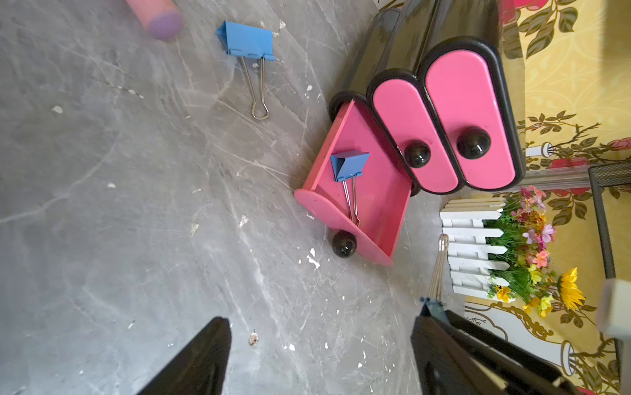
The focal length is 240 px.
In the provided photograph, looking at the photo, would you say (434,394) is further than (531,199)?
No

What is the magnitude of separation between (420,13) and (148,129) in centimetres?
32.4

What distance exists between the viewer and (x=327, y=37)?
333 millimetres

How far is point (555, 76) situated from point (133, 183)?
28.01 inches

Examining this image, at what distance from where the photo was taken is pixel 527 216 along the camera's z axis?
1.583 feet

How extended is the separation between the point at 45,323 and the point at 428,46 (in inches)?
13.17

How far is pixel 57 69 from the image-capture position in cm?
15.0

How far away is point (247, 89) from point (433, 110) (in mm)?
191

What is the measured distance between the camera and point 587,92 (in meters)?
0.479

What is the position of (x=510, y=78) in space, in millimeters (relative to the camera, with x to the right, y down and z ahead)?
(187, -106, 228)

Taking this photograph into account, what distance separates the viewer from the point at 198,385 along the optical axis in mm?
76

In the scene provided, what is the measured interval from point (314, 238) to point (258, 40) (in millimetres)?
205

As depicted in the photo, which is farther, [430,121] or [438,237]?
[438,237]

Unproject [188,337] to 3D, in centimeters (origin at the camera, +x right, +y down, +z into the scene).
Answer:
(-10.0, 10.3, 19.2)

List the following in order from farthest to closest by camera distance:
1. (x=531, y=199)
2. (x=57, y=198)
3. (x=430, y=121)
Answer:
1. (x=531, y=199)
2. (x=430, y=121)
3. (x=57, y=198)

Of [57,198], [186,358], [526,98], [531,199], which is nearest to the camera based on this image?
[186,358]

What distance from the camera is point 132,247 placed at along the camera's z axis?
6.75 inches

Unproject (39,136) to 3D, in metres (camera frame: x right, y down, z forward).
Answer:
(-0.164, -0.034, 0.144)

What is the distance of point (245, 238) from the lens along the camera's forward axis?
0.230 metres

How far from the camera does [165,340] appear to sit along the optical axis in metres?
0.182

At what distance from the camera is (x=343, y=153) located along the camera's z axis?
306 mm

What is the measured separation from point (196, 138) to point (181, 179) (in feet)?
0.115
